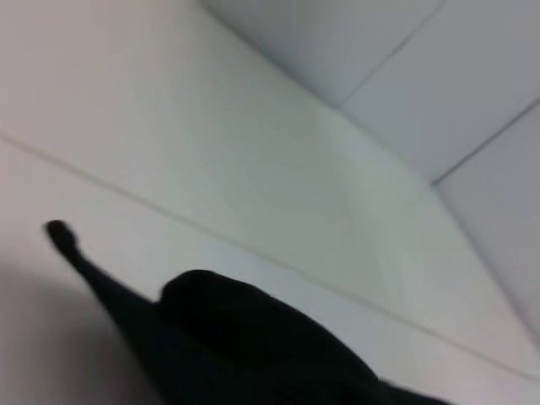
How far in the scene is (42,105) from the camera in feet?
1.339

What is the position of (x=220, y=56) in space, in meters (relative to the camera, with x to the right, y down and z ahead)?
(-0.068, -0.232, 0.804)

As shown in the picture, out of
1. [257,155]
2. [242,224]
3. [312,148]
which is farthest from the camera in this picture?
[312,148]

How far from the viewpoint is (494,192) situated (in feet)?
3.907

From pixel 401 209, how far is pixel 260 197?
1.537 ft

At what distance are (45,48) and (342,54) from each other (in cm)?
67.9

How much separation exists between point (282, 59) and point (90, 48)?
540mm

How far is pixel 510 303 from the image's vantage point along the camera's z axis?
1073 millimetres

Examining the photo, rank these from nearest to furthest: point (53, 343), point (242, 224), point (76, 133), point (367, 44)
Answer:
point (53, 343) → point (76, 133) → point (242, 224) → point (367, 44)

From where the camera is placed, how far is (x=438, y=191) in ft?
4.259

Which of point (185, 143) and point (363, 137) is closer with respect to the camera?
point (185, 143)

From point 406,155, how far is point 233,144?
0.729 m

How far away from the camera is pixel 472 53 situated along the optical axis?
1076mm

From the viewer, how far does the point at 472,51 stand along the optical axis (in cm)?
107.2

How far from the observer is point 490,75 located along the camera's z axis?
3.678 feet

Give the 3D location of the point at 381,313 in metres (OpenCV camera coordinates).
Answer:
(0.135, 0.124, 0.593)

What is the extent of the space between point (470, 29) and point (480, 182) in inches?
14.41

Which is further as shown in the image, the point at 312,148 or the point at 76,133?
the point at 312,148

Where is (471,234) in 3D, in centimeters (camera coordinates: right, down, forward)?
(47.7, 6.6, 119.6)

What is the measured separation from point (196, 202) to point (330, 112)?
66.0 cm

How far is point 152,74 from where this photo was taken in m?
0.587

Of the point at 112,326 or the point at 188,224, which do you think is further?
the point at 188,224

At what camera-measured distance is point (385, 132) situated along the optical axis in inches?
46.37
